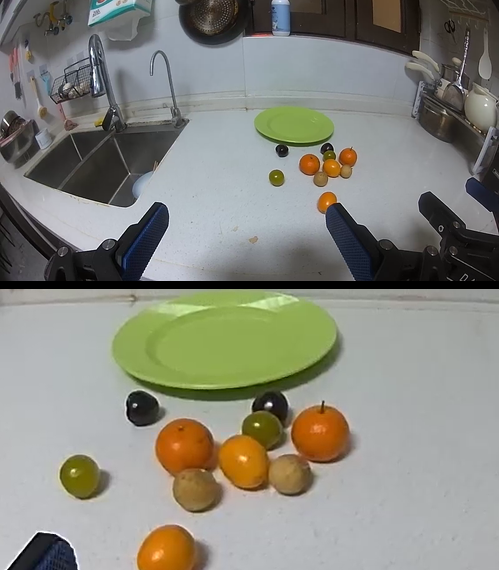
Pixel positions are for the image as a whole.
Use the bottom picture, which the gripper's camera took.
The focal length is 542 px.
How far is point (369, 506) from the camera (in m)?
0.326
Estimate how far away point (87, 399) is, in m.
0.439
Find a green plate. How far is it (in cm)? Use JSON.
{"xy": [225, 342], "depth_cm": 52.4}
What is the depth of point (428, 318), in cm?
58.3
